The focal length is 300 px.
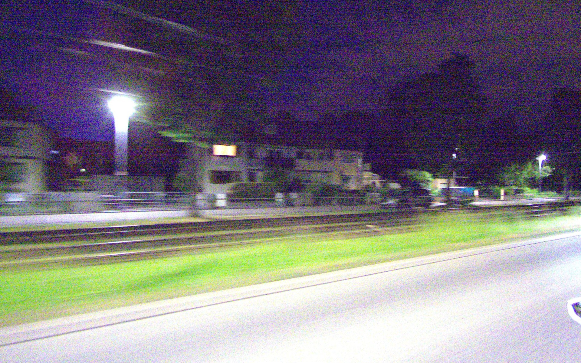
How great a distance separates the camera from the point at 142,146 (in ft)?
219

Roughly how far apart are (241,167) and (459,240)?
85.0 ft

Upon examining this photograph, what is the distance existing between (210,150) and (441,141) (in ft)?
67.9

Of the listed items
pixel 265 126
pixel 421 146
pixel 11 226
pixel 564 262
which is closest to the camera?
pixel 564 262

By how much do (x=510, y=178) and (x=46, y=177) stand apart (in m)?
63.9

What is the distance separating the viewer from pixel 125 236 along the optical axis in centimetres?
920

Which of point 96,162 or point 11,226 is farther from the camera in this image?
point 96,162

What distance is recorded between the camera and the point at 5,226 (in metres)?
11.3

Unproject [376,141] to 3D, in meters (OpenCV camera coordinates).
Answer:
(16.59, -7.94, 58.82)

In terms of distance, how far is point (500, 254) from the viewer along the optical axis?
20.7ft

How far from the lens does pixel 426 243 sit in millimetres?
6904

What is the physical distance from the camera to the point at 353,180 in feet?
123

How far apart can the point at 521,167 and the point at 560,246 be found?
5492 cm

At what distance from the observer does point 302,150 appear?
116ft

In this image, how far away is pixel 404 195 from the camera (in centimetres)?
2147

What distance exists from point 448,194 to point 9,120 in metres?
34.9

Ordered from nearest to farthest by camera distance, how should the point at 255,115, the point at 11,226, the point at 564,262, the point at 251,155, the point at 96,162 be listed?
the point at 564,262 < the point at 11,226 < the point at 255,115 < the point at 251,155 < the point at 96,162

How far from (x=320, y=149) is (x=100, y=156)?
166ft

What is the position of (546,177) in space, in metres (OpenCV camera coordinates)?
(50.45, -1.21, 59.12)

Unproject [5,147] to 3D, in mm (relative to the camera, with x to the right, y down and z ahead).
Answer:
(-21943, -2653, 22783)

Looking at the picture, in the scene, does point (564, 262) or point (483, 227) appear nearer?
point (564, 262)

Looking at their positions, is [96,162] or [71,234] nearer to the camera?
[71,234]

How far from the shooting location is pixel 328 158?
35551 mm
